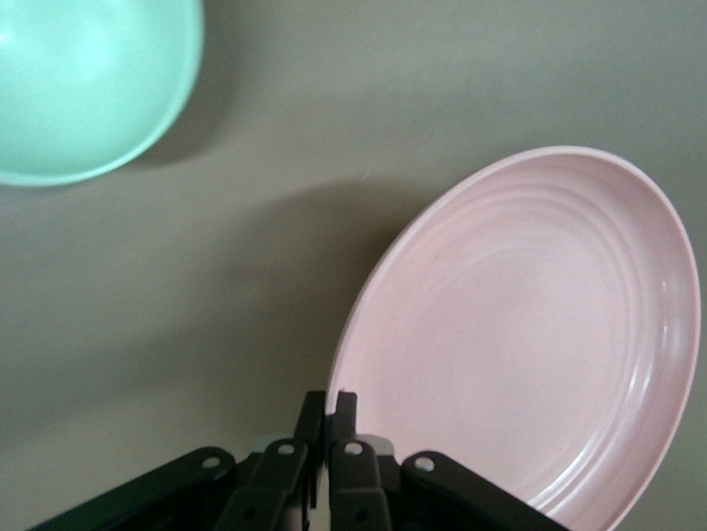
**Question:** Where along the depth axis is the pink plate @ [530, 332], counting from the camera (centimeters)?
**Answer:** Approx. 22.0 cm

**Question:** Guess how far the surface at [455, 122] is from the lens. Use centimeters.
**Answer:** Approx. 26.8 cm

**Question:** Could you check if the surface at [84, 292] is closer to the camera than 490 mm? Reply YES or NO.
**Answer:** YES

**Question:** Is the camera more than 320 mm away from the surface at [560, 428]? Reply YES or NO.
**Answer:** NO

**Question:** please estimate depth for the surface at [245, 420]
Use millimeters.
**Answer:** Approx. 289 mm

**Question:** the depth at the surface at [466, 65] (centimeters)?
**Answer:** Approx. 26.0 cm

